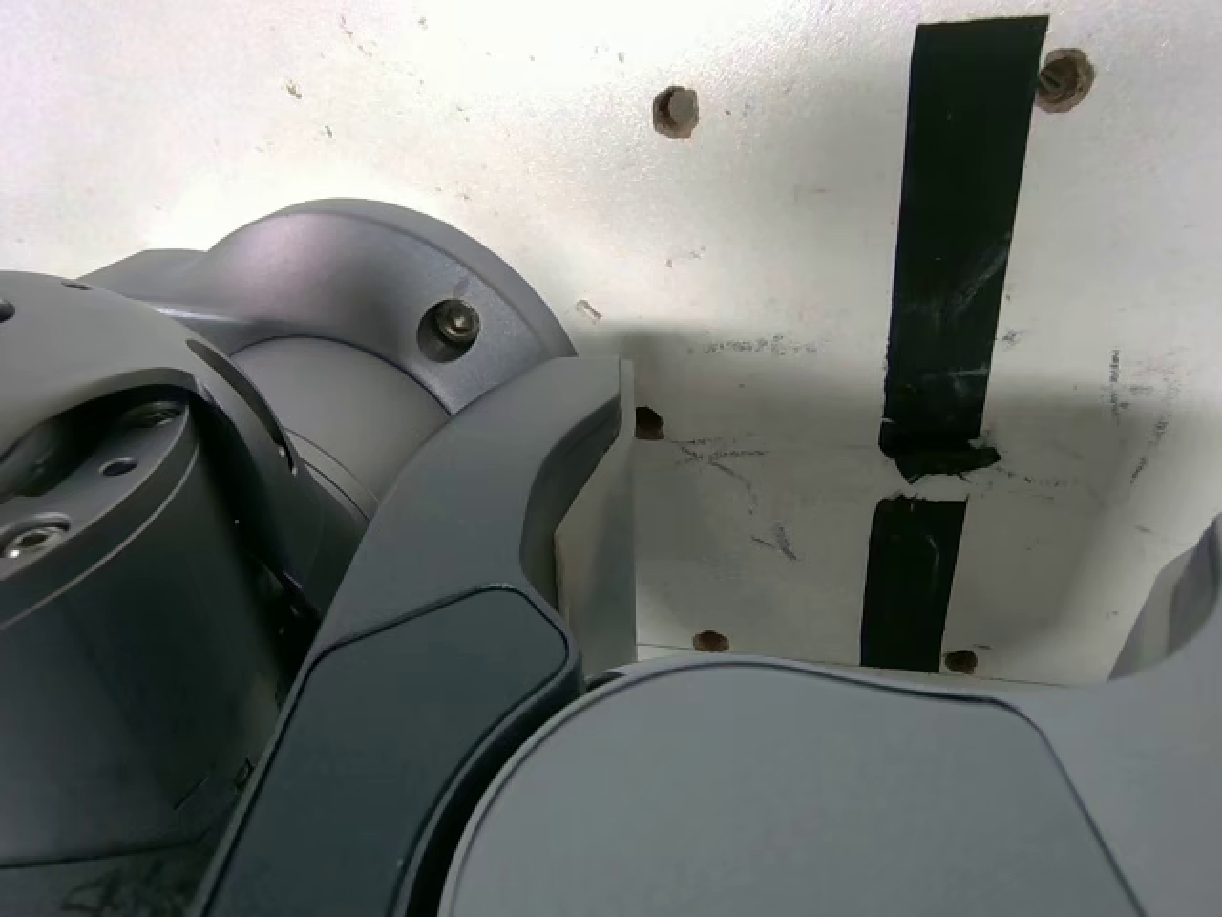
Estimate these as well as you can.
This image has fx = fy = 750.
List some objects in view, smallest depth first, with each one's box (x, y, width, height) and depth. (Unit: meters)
black tape strip: [878, 17, 170, 464]; 0.119 m
black tape strip: [861, 497, 105, 175]; 0.168 m

